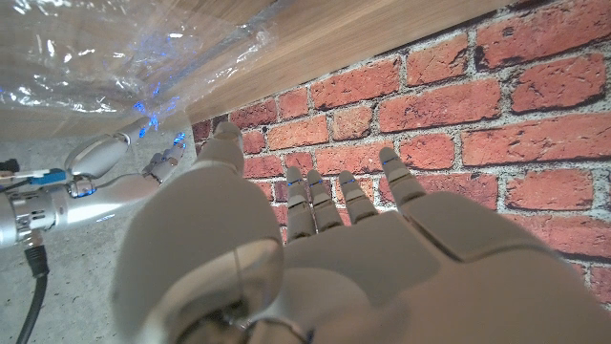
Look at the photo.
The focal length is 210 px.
what is distance of the point at 351,150 to the camera
[cm]

46.4 cm

At what distance from the camera does the point at 542,55 appear (cm)?

29.3 cm

Of the point at 306,100 and the point at 88,275, which one is farther from the camera?

the point at 88,275

Distance between the point at 542,55 and the point at 306,100 please
[cm]

38.0 cm

Report the depth value at the point at 295,27. [cm]

24.8 cm

Need the closer of the point at 333,197 and the point at 377,118 to the camera.

the point at 377,118

How far apart are the point at 295,27 and the point at 351,150 in real space, point to point (cm)?

26.8 cm

how far is it the point at 88,275 to the point at 333,197
[cm]

72.9 cm

